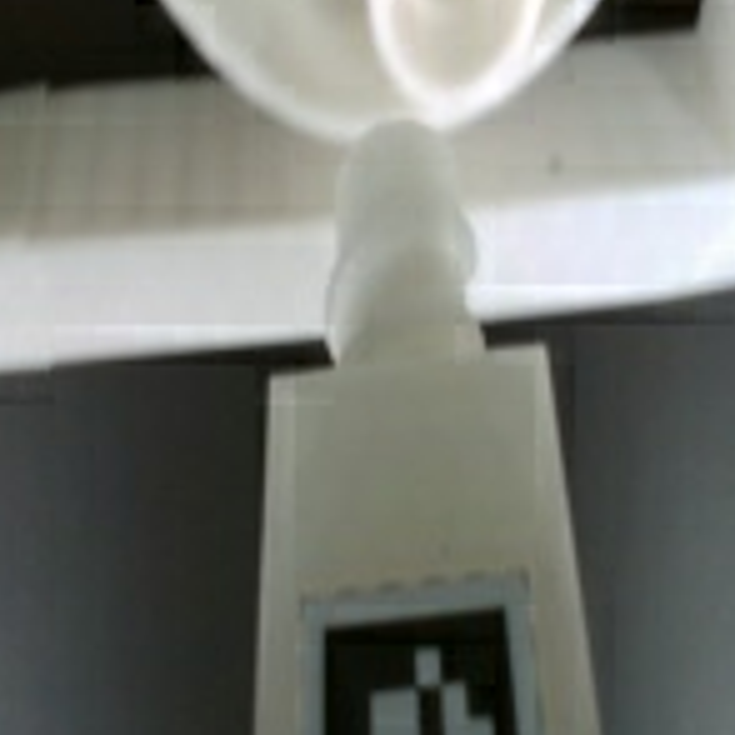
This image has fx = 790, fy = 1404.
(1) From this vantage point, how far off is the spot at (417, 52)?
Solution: 16.1 cm
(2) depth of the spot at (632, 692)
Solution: 33.3 cm
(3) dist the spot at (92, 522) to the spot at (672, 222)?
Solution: 18.5 cm
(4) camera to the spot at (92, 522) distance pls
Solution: 25.9 cm
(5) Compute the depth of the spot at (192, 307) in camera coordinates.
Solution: 17.7 cm
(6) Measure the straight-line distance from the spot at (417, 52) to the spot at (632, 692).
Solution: 23.1 cm
